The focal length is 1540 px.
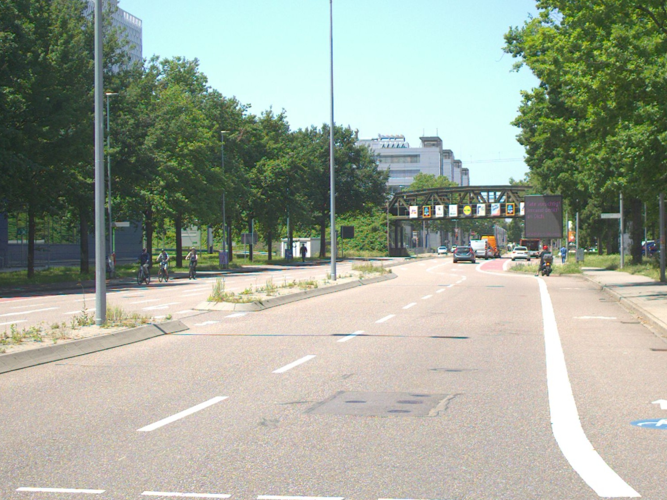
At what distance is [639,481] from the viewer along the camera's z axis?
10041 millimetres

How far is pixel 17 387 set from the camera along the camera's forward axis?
1621 centimetres

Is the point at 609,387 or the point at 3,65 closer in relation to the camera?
the point at 609,387

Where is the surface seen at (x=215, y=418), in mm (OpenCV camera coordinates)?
(-1037, 1472, 13499)

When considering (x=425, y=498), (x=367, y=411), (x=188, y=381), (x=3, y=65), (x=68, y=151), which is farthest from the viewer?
(x=68, y=151)

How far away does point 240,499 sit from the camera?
9.17m

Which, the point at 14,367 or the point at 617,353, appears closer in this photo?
the point at 14,367

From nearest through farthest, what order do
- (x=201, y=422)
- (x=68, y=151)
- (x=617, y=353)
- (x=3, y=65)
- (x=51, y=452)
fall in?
1. (x=51, y=452)
2. (x=201, y=422)
3. (x=617, y=353)
4. (x=3, y=65)
5. (x=68, y=151)

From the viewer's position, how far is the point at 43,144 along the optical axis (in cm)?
6929

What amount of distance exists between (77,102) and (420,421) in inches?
2398

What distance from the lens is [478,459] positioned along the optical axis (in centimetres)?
1105

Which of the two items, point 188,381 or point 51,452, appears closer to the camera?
point 51,452

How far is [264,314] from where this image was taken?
3233cm

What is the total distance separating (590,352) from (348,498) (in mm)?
13981

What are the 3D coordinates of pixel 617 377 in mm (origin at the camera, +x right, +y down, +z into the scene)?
(3423, 1532, 18515)

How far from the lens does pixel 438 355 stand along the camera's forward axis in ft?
71.2

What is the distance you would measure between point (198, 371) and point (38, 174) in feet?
199

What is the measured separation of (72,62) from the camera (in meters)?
69.7

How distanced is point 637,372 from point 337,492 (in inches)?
410

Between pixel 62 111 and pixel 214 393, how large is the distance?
57703 millimetres

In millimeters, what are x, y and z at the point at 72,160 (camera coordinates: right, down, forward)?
(-12291, -4199, 72430)

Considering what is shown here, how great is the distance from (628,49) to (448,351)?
15.5 m

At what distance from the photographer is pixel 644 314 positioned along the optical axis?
34454 mm
